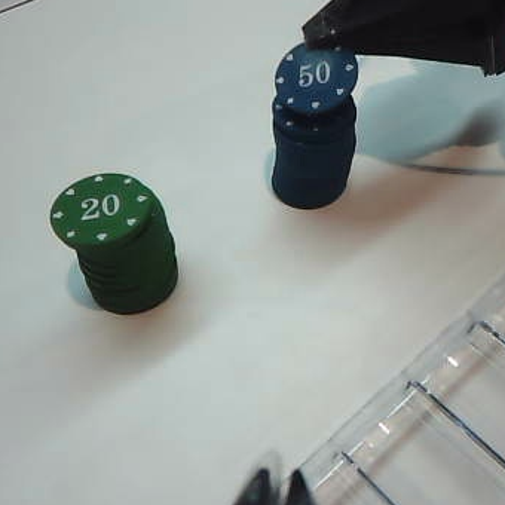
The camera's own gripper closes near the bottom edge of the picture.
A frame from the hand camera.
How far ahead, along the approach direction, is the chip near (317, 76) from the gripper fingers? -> Approx. 8.9 in.
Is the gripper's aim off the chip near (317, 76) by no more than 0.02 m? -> Yes.
